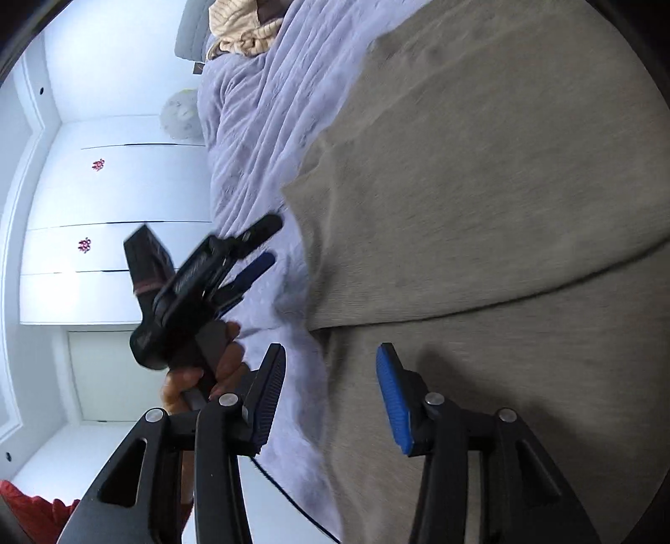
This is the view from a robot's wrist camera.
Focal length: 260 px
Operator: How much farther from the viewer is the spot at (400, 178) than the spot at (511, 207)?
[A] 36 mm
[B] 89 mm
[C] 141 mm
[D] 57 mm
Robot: [D]
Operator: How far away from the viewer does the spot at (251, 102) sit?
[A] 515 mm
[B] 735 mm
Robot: [A]
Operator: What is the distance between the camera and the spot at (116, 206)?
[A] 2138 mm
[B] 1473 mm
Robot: [B]
